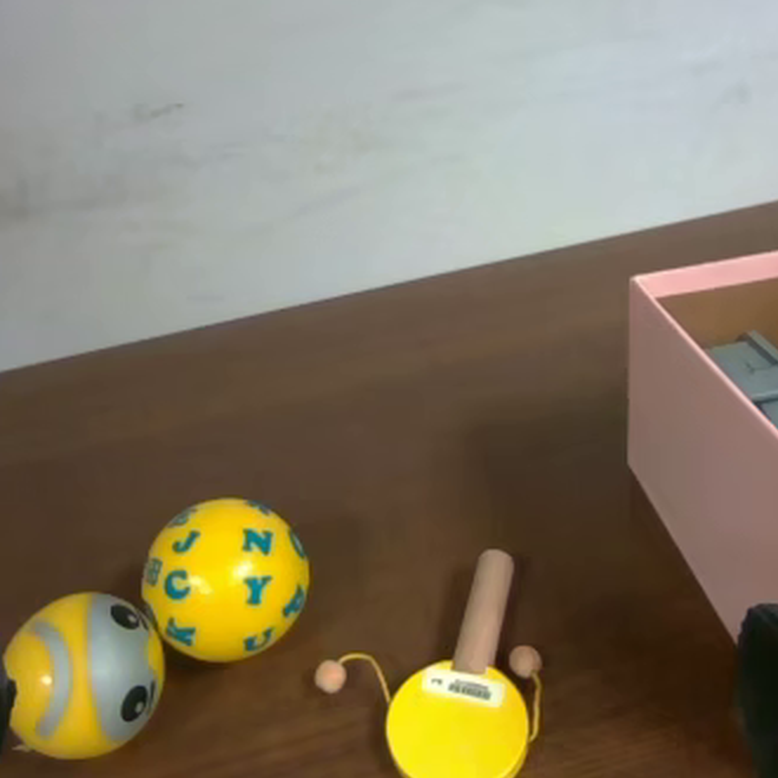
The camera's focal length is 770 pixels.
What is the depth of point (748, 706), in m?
0.093
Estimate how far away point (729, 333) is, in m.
0.349
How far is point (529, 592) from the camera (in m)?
0.324
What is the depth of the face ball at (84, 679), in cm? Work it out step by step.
Actual span: about 5.4 cm
Opposite edges: (76, 596), (93, 755)
Span in the image = sqrt((93 - 76)^2 + (755 - 596)^2) = 160 px
Distance = focal length * actual span / span in the image = 770 * 5.4 / 160 = 26.0 cm
